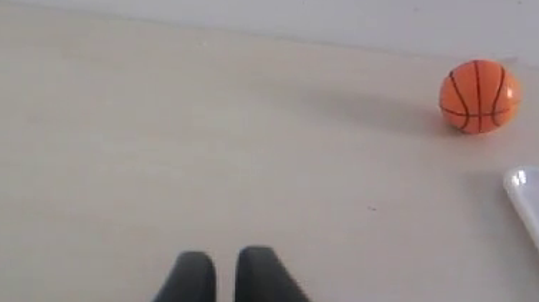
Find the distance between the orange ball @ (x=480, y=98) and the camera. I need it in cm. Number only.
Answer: 56
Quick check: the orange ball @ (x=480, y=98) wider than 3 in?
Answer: No.
